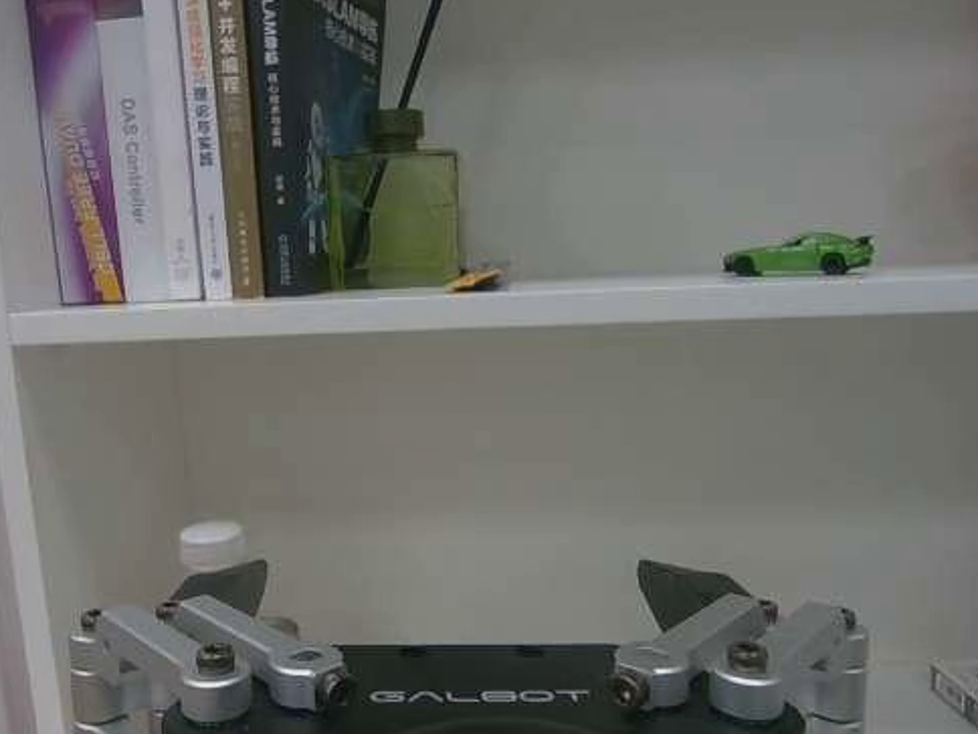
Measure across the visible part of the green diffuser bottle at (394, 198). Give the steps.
True size ≈ 8.6 cm
Edges: (330, 200), (458, 197)
Apparent size = sqrt((458 - 330)^2 + (200 - 197)^2) = 128 px
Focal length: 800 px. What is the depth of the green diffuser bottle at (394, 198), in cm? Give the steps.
Distance from the camera = focal length * true size / apparent size = 800 * 8.6 / 128 = 53.8 cm
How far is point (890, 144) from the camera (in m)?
0.611
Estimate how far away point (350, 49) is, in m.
0.570
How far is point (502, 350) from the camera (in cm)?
66.7
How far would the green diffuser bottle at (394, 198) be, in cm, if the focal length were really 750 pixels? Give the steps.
Distance from the camera = focal length * true size / apparent size = 750 * 8.6 / 128 = 50.4 cm
